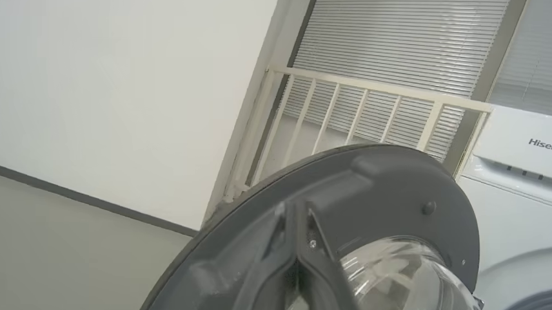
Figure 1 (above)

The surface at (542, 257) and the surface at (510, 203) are 3.6 inches apart.
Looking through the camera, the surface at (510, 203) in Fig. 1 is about 18.1 inches away.
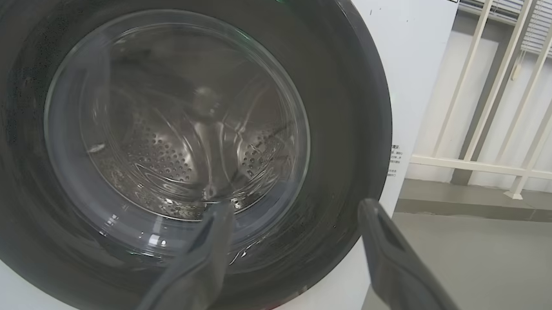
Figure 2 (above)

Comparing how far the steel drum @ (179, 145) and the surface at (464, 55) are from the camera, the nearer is the steel drum @ (179, 145).
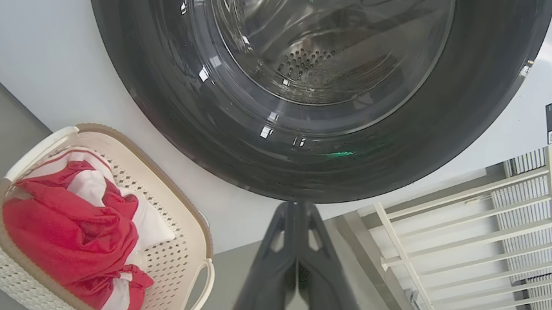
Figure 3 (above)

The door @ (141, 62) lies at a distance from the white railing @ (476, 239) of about 78.9 inches.
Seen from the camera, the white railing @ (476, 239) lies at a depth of 68.5 inches.
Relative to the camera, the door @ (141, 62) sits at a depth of 15.8 inches.
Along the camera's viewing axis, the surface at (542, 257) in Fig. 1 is 16.9 inches out.
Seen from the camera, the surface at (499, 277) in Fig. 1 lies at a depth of 18.1 inches.
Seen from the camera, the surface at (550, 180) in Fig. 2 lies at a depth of 66.8 inches.
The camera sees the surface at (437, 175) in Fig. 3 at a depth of 18.3 inches.
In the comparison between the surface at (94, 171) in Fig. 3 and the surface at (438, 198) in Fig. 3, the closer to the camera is the surface at (94, 171) in Fig. 3.
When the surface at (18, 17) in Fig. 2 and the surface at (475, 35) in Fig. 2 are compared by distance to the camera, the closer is the surface at (18, 17) in Fig. 2.
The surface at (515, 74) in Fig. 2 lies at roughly 57.8 inches from the camera.
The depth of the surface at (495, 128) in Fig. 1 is 19.4 inches.
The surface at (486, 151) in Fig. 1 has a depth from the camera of 19.5 inches.
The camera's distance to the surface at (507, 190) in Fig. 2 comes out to 67.1 inches.
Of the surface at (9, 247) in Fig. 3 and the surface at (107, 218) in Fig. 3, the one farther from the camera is the surface at (107, 218) in Fig. 3.
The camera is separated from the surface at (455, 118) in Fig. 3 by 15.0 inches.
